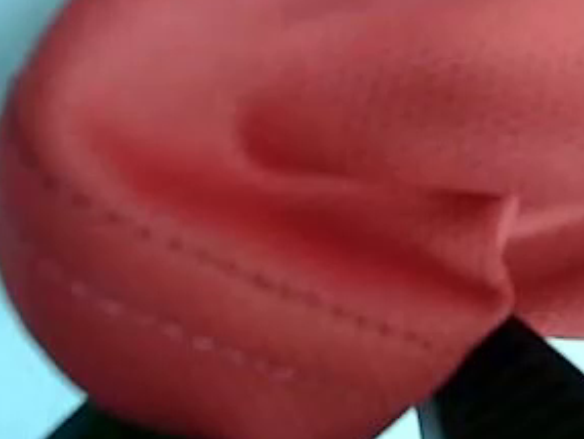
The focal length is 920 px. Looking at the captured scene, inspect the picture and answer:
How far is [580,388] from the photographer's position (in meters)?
0.101

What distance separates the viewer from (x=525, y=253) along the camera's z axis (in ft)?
0.381

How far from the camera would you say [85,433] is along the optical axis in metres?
0.100

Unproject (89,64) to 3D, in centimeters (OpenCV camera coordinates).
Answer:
(-1.8, -1.4, 8.6)

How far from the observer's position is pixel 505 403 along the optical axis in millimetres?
100

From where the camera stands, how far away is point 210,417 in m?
0.099

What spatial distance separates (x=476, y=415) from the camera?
0.323 feet

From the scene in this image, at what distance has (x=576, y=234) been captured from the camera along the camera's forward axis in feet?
0.380

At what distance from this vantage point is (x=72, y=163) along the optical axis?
0.088 m

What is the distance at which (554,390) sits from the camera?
3.97 inches
